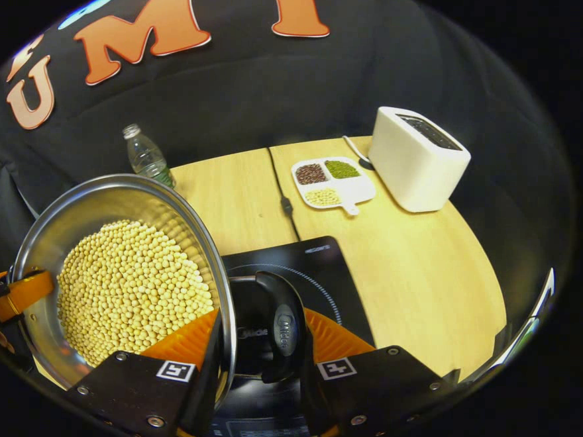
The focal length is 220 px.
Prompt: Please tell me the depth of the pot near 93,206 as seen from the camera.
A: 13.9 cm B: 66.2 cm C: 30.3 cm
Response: A

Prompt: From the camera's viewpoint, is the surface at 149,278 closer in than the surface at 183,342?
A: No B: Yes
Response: A

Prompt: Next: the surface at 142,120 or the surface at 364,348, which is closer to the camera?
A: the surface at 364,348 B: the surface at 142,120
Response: A

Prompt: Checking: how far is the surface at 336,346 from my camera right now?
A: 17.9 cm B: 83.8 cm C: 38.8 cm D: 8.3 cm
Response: D

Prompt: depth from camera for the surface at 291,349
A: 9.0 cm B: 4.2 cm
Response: A

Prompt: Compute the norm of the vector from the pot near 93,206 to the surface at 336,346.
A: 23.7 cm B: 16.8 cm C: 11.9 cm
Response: A

